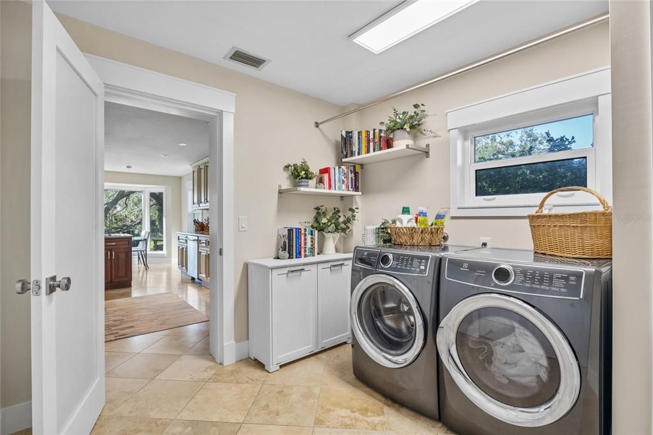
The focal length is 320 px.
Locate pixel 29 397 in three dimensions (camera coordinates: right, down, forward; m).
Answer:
(-1.64, 0.99, 1.75)

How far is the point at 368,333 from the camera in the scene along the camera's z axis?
206cm

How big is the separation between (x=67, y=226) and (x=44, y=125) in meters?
0.49

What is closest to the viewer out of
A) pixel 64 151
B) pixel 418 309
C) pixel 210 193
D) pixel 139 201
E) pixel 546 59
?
pixel 64 151

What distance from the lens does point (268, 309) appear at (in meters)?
2.36

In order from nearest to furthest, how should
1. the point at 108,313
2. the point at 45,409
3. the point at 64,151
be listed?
the point at 45,409 < the point at 64,151 < the point at 108,313

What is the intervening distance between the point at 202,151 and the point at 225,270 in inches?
147

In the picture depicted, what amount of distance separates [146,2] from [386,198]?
2.33 m

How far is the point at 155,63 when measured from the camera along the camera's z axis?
7.27ft

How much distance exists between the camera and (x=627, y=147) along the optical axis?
0.95 meters

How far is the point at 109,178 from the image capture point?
7.55 meters

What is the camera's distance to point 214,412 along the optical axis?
1871 mm

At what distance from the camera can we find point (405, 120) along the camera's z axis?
2.75 meters

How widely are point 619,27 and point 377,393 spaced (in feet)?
6.94

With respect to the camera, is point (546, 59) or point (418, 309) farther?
point (546, 59)

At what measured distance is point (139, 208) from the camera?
8.33 metres

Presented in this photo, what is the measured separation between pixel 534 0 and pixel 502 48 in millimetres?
514

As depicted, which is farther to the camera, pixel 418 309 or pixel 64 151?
pixel 418 309

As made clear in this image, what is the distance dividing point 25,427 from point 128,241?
4100 millimetres

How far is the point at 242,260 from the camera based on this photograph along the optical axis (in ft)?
8.60

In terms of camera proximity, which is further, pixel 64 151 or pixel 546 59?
pixel 546 59

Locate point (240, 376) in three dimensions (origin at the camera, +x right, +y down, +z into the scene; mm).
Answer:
(-628, 1151, 2311)

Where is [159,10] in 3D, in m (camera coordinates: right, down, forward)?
(-0.97, -1.20, 1.85)
